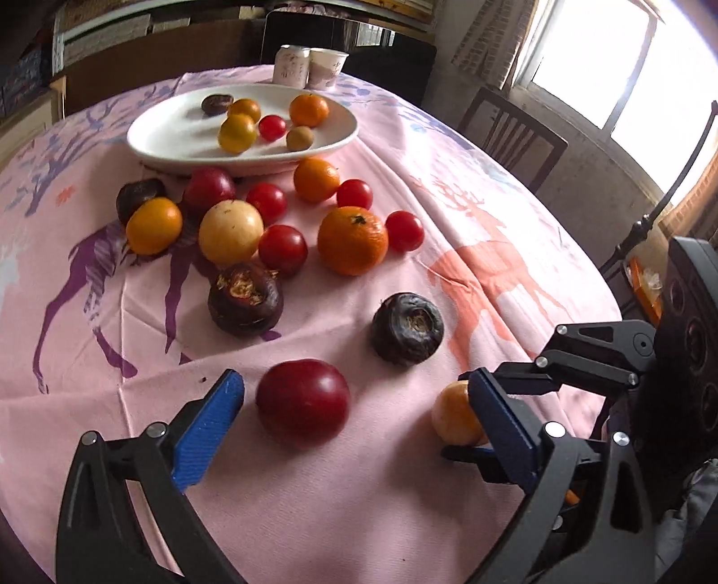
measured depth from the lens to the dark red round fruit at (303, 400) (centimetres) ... 9.6
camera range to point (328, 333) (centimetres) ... 15.1
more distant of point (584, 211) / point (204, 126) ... point (584, 211)
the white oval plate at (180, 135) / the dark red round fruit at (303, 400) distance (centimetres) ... 31.0
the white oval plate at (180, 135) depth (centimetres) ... 22.5
